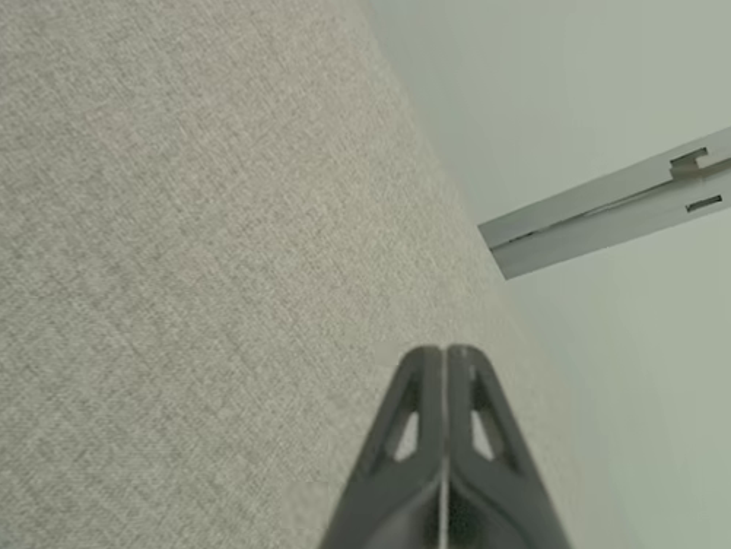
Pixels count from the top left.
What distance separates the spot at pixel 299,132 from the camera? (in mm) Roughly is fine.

291 millimeters from the camera.

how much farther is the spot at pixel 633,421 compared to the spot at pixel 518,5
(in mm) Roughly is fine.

It's 195 millimeters deeper.

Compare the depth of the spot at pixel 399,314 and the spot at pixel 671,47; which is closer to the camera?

The nearer one is the spot at pixel 399,314.

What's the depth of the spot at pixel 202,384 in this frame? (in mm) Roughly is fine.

Looks like 202 millimeters.

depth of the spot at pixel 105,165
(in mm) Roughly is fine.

The depth is 202 millimeters.

